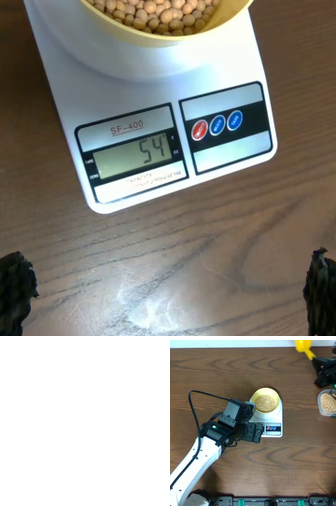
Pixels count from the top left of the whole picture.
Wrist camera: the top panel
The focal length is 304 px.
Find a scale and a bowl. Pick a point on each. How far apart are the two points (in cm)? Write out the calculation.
Scale: at (152, 93), depth ≈ 20.6 cm
Bowl: at (161, 17), depth ≈ 17.6 cm
Offset across the image ≈ 3.8 cm
Depth offset = 20.6 − 17.6 = 3.0 cm
Total distance = √(offset across the image² + depth offset²) = √(3.8² + 3.0²) = 4.8 cm
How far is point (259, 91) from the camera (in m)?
0.229
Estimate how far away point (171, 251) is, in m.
0.235
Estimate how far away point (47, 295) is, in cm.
21.2
